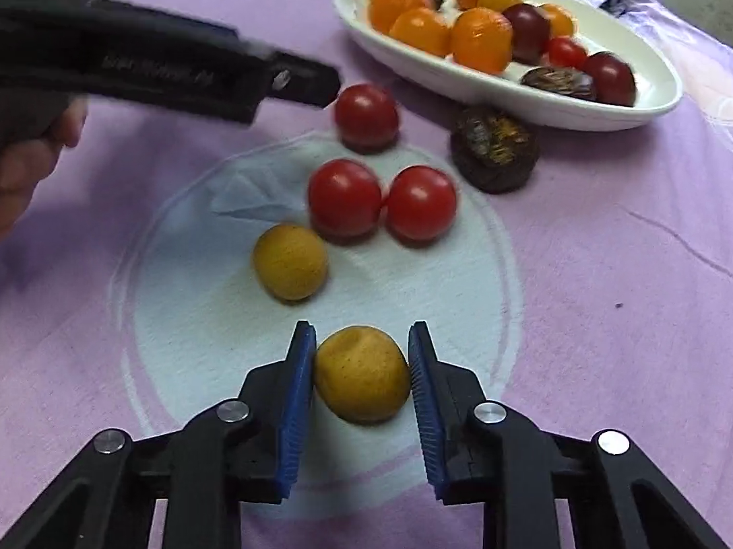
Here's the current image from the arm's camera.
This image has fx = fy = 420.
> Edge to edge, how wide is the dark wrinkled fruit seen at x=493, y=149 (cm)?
4.1 centimetres
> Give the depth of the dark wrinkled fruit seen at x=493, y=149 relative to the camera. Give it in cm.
17.2 centimetres
